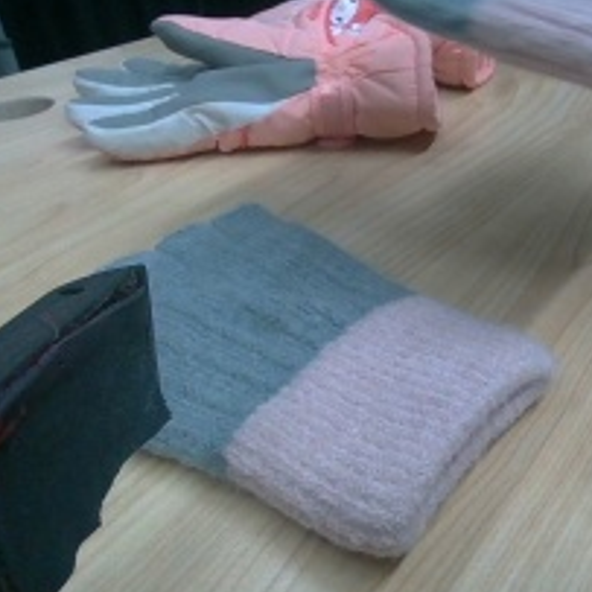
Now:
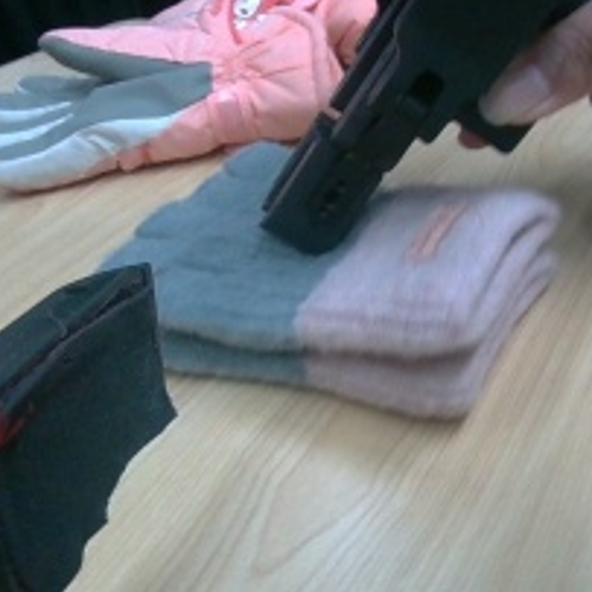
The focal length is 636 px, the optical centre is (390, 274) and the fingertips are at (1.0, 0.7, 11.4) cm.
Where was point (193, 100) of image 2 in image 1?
[297, 91]
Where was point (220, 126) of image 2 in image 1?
[319, 118]
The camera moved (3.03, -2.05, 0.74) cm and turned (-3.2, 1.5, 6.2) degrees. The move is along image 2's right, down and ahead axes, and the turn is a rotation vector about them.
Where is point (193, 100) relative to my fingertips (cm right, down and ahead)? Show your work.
Match in image 1: (297, 91)
Lens distortion: small
Corrected for the turn = (297, 91) rotated by (3.2, -1.5, -6.2) degrees = (257, 63)
Shift in x = 257 - 193 = 64 px
Pixels from centre = 257 - 390 = -133 px
Depth = (focal length · move right - pixels from centre · move ahead) / shift = (636 · 3.03 - (-133) · 0.74) / 64 = (1927.08 - (-98.42)) / 64 = 2025.5 / 64 = 31.6 cm
Right of the camera = (x - centre x) · depth / focal length = (193 - 390) · 31.6 / 636 = -9.8 cm
Down from the camera = (y - centre y) · depth / focal length = (100 - 274) · 31.6 / 636 = -8.6 cm
From the fingertips = (right, down, depth) - fingertips = (-9.8, -8.6, 31.6) - (1.0, 0.7, 11.4) = (-10.8, -9.3, 20.2) cm
Is that point where the fingertips would close? no
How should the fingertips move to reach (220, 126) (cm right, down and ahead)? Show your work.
Match in image 1: (319, 118)
Lens distortion: small
Corrected for the turn = (319, 118) rotated by (3.2, -1.5, -6.2) degrees = (282, 89)
Shift in x = 282 - 220 = 62 px
Pixels from centre = 282 - 390 = -108 px
Depth = (focal length · move right - pixels from centre · move ahead) / shift = (636 · 3.03 - (-108) · 0.74) / 62 = (1927.08 - (-79.92)) / 62 = 2007 / 62 = 32.4 cm
Right of the camera = (x - centre x) · depth / focal length = (220 - 390) · 32.4 / 636 = -8.7 cm
Down from the camera = (y - centre y) · depth / focal length = (126 - 274) · 32.4 / 636 = -7.5 cm
From the fingertips = (right, down, depth) - fingertips = (-8.7, -7.5, 32.4) - (1.0, 0.7, 11.4) = (-9.7, -8.2, 21.0) cm
Is that point where the fingertips would close? no
